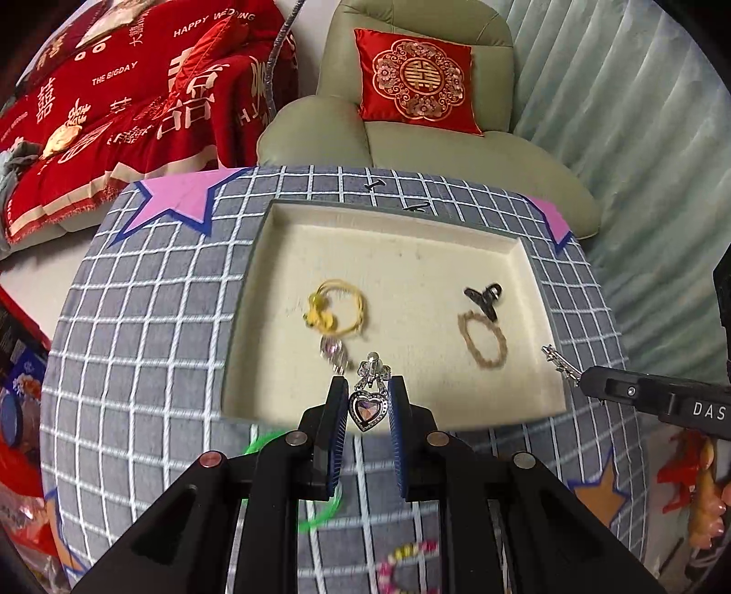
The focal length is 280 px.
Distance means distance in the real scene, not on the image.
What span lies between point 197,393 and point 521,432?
28.5cm

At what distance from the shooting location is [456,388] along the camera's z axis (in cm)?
22.8

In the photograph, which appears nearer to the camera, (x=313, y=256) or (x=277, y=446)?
(x=277, y=446)

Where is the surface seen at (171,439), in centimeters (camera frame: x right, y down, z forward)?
(-15.7, 10.0, 16.6)

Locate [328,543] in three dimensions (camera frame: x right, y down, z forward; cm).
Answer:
(-3.0, 16.8, 15.3)

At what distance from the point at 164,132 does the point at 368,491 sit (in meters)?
0.869

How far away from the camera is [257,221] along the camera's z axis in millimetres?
281

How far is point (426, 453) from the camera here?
7.5cm

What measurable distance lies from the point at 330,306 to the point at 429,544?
21.7 cm

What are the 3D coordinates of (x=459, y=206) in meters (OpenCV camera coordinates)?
(0.124, -0.146, 0.355)

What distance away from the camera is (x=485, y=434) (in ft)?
0.701

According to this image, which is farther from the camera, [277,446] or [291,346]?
[291,346]

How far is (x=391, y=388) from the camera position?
0.367 ft

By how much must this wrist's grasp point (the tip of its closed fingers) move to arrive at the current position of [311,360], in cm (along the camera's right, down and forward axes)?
(-4.5, 0.3, 8.8)

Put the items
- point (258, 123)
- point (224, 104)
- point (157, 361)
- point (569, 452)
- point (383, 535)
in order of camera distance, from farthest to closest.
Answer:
point (258, 123), point (224, 104), point (569, 452), point (157, 361), point (383, 535)

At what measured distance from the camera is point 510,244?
1.007 feet

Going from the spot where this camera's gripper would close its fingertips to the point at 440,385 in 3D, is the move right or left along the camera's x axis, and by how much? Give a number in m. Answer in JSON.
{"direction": "right", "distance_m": 0.060}

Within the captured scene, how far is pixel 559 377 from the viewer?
22.1 centimetres

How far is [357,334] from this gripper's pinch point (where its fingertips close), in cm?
10.7

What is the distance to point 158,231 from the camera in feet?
0.838

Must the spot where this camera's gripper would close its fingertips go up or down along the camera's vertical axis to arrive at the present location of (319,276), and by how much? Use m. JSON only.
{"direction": "up", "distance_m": 0.068}

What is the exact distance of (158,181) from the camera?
299 millimetres

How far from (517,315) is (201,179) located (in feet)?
1.438

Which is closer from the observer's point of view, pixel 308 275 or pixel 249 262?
pixel 249 262

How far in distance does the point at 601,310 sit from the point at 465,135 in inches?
27.17

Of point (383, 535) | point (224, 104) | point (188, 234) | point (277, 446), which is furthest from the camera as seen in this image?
point (224, 104)

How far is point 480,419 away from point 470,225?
0.203 metres
